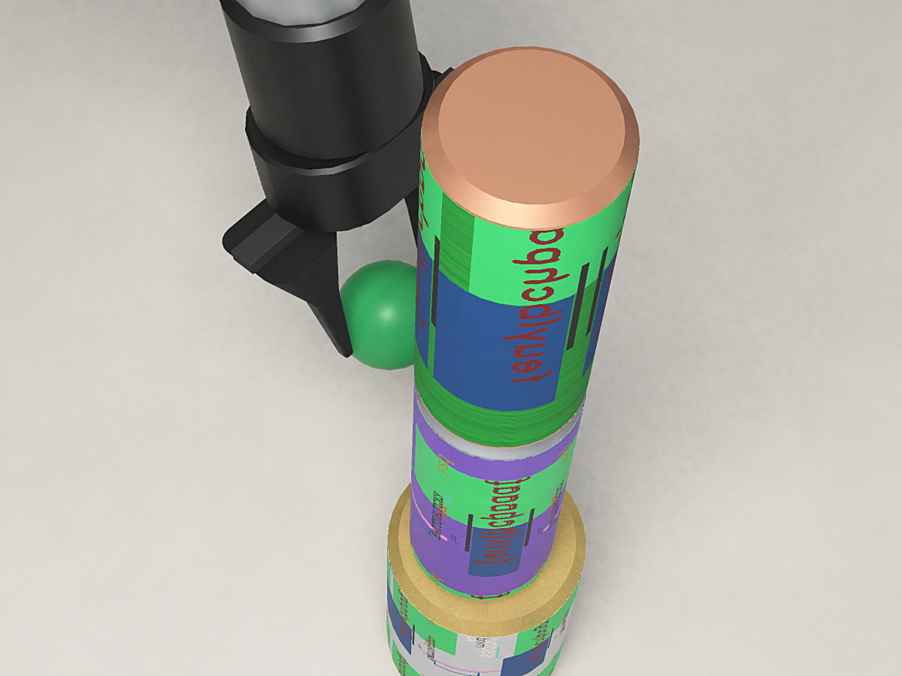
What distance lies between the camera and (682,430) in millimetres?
819

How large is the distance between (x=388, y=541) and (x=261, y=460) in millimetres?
144

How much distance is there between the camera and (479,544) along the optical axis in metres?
0.610

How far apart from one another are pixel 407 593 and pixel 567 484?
156 millimetres

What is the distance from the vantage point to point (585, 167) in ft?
1.419

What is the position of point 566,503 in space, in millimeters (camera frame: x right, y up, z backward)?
(43, -62, -682)

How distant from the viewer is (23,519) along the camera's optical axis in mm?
789

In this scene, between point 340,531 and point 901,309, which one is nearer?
point 340,531

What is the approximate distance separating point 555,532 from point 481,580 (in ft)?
0.156

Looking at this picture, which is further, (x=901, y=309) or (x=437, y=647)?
(x=901, y=309)

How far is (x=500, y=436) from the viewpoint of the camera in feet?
1.747

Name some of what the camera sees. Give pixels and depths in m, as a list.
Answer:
- can [517,239]: 0.434 m

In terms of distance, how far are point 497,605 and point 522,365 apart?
0.632ft

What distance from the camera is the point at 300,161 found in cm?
59.1

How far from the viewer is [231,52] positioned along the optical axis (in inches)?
35.76

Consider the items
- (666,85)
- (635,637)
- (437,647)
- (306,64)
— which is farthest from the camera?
(666,85)

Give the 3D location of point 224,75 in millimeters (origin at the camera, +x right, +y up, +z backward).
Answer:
(-112, 130, -902)

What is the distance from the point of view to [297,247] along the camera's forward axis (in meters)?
0.621
